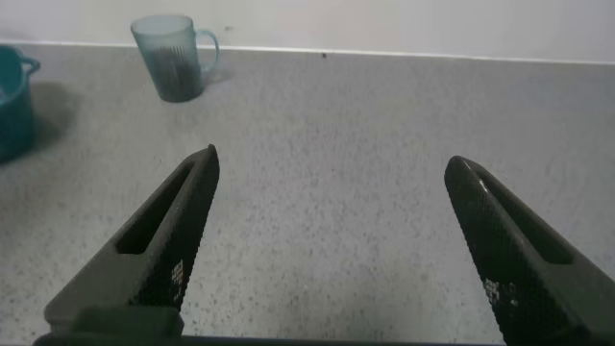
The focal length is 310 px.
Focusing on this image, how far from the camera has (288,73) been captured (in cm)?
57.7

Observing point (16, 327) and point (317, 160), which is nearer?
point (16, 327)

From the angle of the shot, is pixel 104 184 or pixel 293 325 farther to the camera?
pixel 104 184

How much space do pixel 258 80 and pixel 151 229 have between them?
1.666 feet

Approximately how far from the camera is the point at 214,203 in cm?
35.7

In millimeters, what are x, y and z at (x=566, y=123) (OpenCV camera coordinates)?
(412, -84, 487)

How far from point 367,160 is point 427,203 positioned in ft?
0.309

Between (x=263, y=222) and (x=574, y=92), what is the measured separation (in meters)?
0.605

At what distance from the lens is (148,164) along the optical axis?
1.305 feet

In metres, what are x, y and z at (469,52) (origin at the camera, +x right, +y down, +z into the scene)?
(0.335, -0.253, 0.632)

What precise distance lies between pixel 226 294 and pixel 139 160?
0.225 metres

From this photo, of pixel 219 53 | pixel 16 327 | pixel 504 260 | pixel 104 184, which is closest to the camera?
pixel 504 260

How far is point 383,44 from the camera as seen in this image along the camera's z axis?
0.628 meters

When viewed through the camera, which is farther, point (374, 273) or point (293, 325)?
point (374, 273)

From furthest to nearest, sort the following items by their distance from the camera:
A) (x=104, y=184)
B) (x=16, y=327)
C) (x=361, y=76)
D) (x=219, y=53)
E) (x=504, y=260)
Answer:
(x=219, y=53) > (x=361, y=76) > (x=104, y=184) > (x=16, y=327) > (x=504, y=260)

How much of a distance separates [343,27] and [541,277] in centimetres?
62.0

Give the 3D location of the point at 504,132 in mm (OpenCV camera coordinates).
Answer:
(301, -67, 466)

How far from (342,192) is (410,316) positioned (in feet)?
0.498

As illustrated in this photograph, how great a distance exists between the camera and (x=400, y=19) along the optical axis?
0.594 metres

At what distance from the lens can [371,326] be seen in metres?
0.266

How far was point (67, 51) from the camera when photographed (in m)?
0.623

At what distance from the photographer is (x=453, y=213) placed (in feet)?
1.160

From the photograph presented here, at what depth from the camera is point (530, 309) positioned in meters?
0.075
